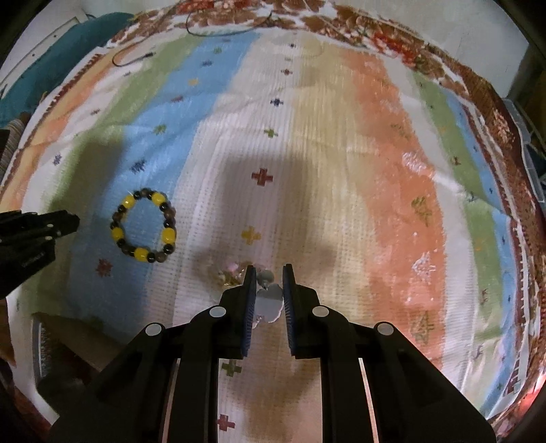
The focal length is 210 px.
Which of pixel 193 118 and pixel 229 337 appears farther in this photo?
pixel 193 118

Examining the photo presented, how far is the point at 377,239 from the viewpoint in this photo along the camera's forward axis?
187 millimetres

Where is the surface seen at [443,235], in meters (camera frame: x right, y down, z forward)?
(0.211, 0.016, 0.197)

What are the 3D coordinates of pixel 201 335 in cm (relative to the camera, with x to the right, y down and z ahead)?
(-2.5, 4.1, 6.5)

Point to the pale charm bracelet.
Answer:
(268, 300)

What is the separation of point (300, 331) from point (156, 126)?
26.9 centimetres

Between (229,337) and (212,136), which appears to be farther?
(212,136)

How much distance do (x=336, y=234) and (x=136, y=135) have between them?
264 millimetres

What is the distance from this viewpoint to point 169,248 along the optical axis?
0.17 m

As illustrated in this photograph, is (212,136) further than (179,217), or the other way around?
(212,136)

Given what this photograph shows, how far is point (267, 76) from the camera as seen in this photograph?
0.27 meters

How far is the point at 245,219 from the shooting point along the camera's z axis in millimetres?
180

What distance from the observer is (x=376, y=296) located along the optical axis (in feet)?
0.55

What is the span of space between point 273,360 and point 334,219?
0.439ft

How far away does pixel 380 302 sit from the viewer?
0.17 metres

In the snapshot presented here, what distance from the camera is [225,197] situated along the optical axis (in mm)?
186

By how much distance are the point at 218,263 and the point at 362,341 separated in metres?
0.13

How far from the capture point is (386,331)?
0.06m
